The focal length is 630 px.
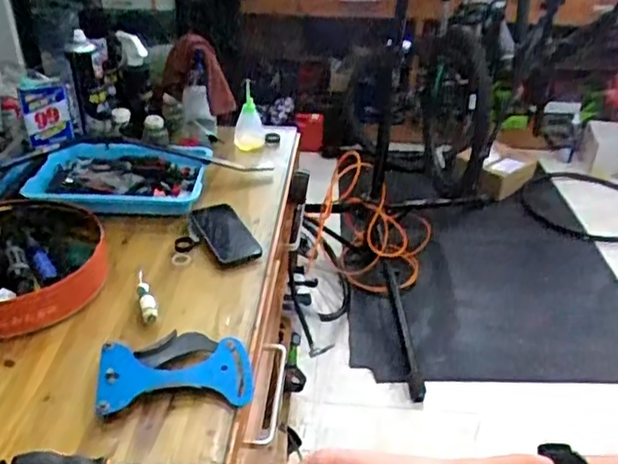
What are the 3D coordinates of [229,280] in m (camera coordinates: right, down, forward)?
(-0.127, 0.077, 1.006)

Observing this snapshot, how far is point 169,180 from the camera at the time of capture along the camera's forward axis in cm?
119.4

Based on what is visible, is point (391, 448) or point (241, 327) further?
point (391, 448)

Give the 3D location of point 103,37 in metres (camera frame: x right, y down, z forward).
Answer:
(-0.415, -0.393, 1.278)

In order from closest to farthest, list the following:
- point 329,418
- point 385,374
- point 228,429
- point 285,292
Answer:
point 228,429 < point 285,292 < point 329,418 < point 385,374

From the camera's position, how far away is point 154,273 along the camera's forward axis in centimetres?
100.9

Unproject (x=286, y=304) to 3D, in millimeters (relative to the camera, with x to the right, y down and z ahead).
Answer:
(-57, 182, 1578)

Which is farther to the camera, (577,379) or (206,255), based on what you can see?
(577,379)

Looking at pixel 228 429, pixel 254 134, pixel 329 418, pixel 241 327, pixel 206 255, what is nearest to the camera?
pixel 228 429

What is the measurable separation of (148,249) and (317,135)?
1998 millimetres

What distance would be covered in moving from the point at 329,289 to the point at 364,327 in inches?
7.56

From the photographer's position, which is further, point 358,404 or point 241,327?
point 358,404

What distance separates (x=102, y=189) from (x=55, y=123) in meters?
0.219

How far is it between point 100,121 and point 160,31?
0.700 ft

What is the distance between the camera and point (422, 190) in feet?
9.066

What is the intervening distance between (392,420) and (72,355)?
127.9cm

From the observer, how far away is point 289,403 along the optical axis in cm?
175.9

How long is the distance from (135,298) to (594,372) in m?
1.758

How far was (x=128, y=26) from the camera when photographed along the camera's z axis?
4.077 ft

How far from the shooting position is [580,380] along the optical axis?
6.879 ft

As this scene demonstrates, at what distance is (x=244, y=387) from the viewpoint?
838 mm

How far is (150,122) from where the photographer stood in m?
1.295

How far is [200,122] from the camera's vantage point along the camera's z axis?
1.380m
